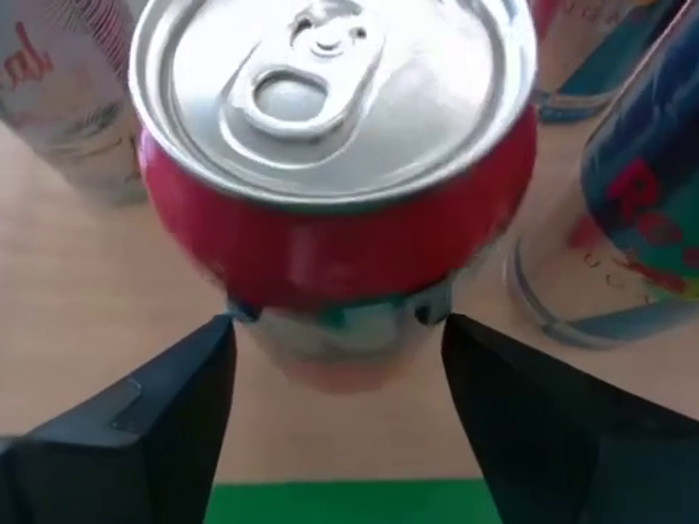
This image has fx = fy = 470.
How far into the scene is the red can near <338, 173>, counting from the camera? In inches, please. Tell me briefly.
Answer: 2.2 in from the camera.
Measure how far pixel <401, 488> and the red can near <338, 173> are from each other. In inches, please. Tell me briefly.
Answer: Straight line: 5.3 in.
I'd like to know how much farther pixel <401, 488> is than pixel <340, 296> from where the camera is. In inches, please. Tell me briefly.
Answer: About 3.7 in.
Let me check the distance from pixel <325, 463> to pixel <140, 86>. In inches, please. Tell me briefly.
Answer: About 5.3 in.
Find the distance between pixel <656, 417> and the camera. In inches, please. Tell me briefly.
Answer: Estimated at 2.6 in.
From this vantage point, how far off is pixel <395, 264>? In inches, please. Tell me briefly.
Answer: Somewhere near 2.5 in.
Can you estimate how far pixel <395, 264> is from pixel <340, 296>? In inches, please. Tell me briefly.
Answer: I'd say 0.3 in.
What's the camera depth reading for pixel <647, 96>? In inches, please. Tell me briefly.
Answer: Roughly 3.8 in.
